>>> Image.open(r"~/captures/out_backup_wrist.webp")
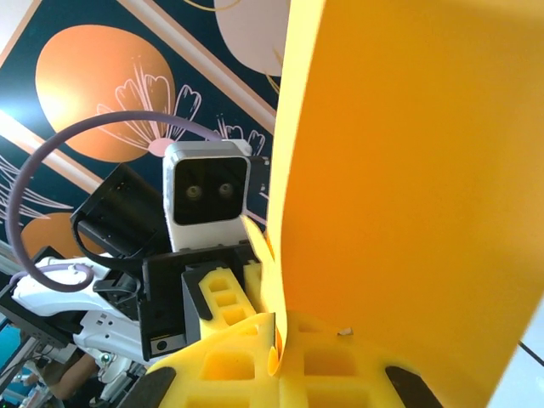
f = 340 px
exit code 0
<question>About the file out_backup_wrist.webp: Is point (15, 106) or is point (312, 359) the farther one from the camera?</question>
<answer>Point (15, 106).</answer>
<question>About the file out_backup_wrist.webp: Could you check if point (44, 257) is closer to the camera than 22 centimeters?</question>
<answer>No.</answer>
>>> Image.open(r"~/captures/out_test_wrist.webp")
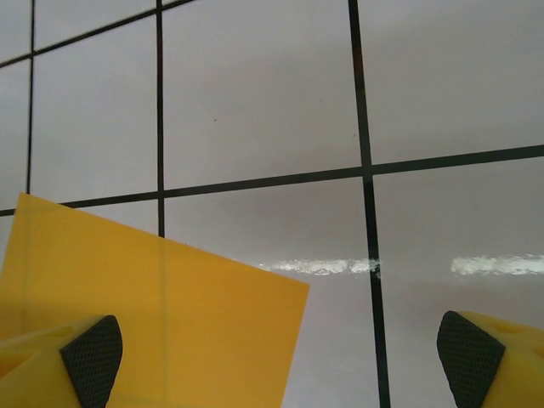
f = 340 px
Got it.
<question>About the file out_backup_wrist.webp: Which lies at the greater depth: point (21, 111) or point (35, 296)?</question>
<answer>Point (21, 111).</answer>
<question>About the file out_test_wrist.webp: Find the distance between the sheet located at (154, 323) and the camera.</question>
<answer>~16.2 centimeters.</answer>
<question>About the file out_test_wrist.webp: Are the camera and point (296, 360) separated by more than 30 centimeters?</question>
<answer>No.</answer>
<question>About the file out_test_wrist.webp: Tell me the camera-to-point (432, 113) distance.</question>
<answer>~12.6 centimeters.</answer>
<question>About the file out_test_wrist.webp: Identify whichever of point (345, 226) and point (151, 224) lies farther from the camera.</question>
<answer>Point (151, 224).</answer>
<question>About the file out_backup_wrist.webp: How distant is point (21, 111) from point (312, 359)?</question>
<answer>~74.1 centimeters.</answer>
